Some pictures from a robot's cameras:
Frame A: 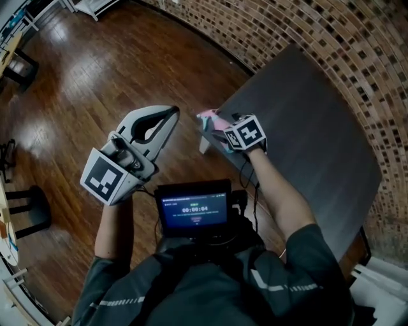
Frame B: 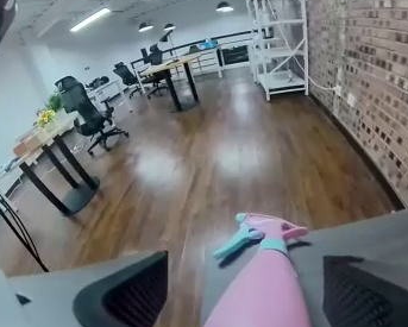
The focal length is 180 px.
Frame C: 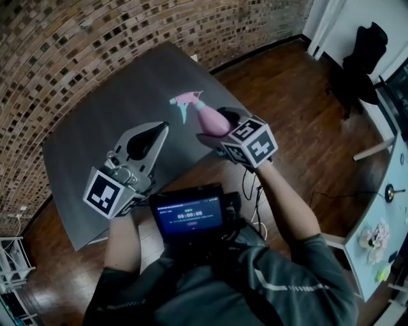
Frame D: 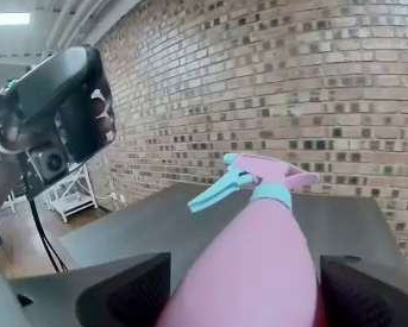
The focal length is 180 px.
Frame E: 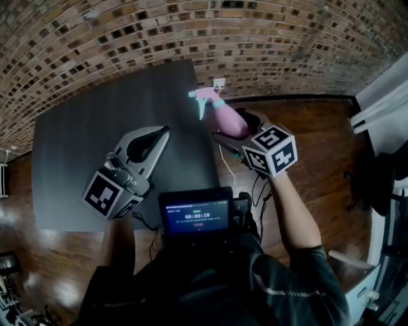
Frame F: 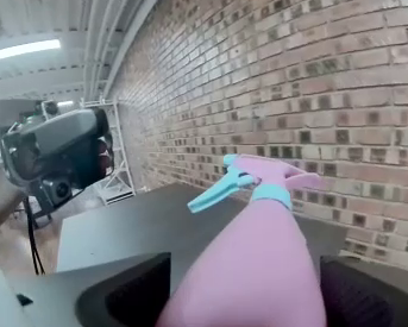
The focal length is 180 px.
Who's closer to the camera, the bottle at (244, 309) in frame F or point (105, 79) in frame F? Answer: The bottle at (244, 309) in frame F.
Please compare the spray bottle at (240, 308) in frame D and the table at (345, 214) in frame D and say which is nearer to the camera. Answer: The spray bottle.
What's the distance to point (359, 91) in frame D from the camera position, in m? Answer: 0.59m.
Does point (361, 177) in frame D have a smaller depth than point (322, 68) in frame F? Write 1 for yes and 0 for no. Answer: 0
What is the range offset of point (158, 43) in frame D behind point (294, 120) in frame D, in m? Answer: 0.46m.
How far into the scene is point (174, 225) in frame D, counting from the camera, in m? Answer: 0.71m.
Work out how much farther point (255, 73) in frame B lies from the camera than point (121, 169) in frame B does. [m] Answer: 1.05m.
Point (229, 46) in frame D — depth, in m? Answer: 0.95m.
